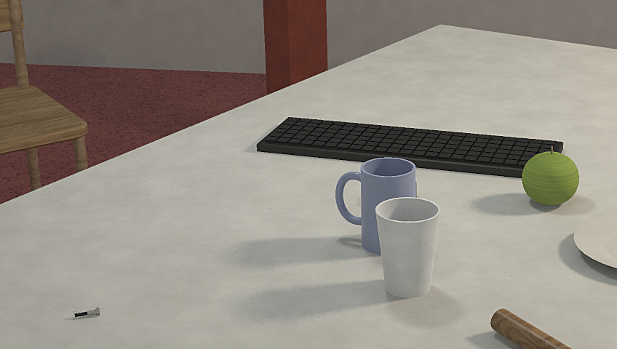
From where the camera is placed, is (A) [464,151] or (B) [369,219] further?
(A) [464,151]

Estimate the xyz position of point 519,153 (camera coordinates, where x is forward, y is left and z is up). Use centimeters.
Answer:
(164.1, -30.0, 3.1)

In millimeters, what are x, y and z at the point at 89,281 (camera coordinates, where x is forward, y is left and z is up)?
(1332, 253, -124)

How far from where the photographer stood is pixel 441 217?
4.850 feet

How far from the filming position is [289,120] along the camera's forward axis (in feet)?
5.925

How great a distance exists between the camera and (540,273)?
1.321 metres

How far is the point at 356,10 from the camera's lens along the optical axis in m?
4.488

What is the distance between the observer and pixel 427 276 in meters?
1.270

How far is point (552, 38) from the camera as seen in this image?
435.0 cm

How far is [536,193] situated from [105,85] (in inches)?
130.31

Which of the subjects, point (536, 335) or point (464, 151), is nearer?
point (536, 335)

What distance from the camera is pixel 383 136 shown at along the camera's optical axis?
1.723 m

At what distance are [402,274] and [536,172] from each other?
0.307 meters

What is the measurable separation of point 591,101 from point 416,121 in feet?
1.004

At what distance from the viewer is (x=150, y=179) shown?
1631 millimetres

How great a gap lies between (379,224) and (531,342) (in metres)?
0.216

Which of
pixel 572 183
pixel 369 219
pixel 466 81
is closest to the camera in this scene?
pixel 369 219
